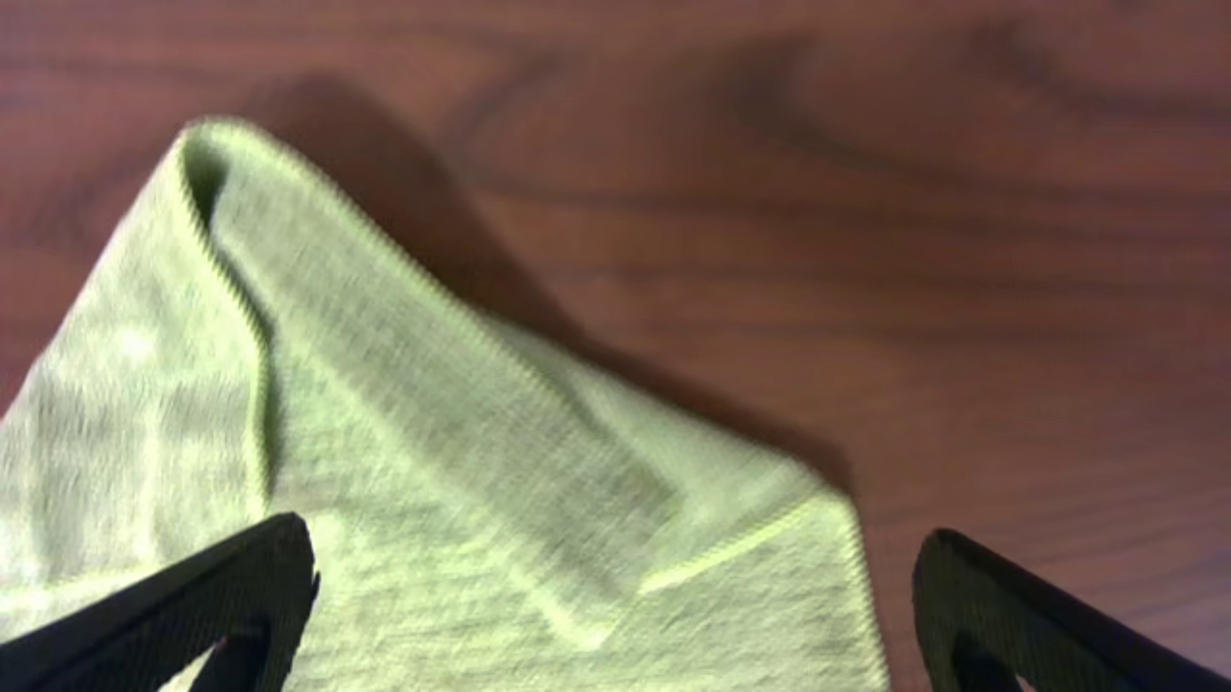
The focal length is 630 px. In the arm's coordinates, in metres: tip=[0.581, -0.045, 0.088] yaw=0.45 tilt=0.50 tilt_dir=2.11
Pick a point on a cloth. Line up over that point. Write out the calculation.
Cloth: pixel (570, 544)
Spot straight below the gripper: (626, 483)
Error right in the picture ≈ -0.017 m
Error up in the picture ≈ -0.019 m
Picture right, in the arm's axes = (cos(yaw), sin(yaw)) = (cos(0.45), sin(0.45)) = (0.900, 0.435)
Picture up, in the arm's axes = (-sin(yaw), cos(yaw)) = (-0.435, 0.900)
Move = error right × picture right + error up × picture up = -0.017 × (0.900, 0.435) + (-0.019) × (-0.435, 0.900) = (-0.007, -0.024) m
Goal = tip + move = (0.581, -0.045) + (-0.007, -0.024) = (0.574, -0.069) m
Distance to move = √((-0.007)² + (-0.024)²) = 0.025 m
Already lined up (within 0.02 m)? 0.025 ≥ 0.02, so no
